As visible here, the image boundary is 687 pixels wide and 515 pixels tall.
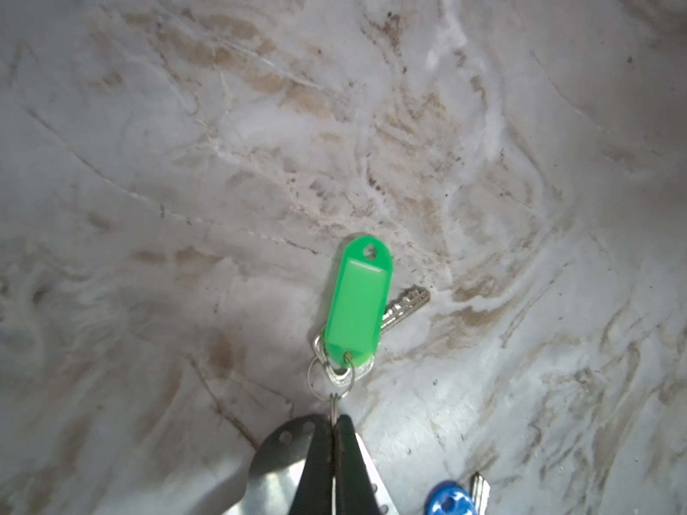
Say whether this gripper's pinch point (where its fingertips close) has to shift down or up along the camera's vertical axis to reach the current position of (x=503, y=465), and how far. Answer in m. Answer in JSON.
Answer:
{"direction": "down", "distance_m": 0.036}

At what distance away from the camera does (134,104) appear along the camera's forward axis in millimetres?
98

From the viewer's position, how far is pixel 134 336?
0.095m

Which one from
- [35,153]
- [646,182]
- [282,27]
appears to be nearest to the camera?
[35,153]

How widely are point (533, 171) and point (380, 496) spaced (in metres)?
0.155

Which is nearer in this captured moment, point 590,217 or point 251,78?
point 251,78

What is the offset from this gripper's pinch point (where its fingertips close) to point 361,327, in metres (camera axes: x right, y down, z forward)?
(0.012, -0.030, 0.020)

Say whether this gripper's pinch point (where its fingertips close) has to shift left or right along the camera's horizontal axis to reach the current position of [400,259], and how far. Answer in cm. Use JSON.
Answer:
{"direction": "right", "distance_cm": 2.9}

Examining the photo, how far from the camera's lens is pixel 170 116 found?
0.101m

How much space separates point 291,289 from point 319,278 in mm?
12

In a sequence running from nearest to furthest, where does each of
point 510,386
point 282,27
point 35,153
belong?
point 35,153 < point 282,27 < point 510,386

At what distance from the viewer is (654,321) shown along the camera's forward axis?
0.543 ft

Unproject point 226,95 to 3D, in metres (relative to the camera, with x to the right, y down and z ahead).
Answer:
(-0.044, -0.056, 0.107)

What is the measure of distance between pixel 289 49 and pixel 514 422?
18.2 centimetres

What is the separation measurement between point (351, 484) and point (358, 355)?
1.94 inches

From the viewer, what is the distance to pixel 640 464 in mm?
159

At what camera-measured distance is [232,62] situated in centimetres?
10.8

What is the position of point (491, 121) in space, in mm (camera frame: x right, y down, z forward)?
(68, -58, 140)

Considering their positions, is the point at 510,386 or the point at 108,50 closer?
the point at 108,50

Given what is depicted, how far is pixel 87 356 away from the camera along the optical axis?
9.0cm

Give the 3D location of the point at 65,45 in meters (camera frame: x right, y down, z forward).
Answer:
(-0.091, -0.065, 0.094)

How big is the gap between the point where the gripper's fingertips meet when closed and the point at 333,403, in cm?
1.9

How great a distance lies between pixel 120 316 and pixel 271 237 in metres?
0.057

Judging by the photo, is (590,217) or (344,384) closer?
(344,384)

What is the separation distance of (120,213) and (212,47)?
0.065 m

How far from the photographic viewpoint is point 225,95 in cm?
10.7

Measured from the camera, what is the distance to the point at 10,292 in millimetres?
86
